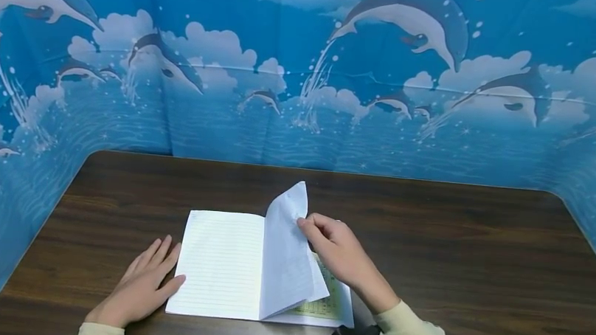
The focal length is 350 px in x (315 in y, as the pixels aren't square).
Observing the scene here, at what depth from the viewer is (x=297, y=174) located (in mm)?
756

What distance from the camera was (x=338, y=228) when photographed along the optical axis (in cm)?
47.6

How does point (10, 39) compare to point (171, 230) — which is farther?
point (171, 230)

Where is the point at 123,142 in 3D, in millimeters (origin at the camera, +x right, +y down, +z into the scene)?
(-397, -64, 755)

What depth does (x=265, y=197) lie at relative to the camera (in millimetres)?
682

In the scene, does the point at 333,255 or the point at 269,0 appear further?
the point at 269,0

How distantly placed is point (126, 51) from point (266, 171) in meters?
0.369

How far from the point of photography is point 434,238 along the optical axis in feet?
2.147

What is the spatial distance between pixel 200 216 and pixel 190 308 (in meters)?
0.183

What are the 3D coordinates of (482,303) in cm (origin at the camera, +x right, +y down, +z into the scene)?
(28.7, 23.9, 58.5)

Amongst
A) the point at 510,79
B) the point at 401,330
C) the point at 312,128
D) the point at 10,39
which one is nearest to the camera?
the point at 401,330

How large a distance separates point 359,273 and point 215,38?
1.413 feet

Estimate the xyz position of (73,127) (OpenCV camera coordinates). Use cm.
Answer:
(-44.3, -8.8, 64.0)

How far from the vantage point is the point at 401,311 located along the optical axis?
1.384 feet

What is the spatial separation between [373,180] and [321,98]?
253mm

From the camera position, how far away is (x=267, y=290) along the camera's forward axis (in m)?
0.527

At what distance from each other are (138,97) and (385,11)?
46.6 centimetres

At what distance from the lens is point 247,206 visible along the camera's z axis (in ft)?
2.148

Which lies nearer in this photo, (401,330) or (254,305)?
(401,330)

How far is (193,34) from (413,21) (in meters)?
0.319

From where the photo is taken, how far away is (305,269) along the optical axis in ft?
1.490

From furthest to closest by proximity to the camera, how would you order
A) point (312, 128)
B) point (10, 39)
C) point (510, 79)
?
point (312, 128) → point (510, 79) → point (10, 39)

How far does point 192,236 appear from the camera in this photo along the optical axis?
597mm
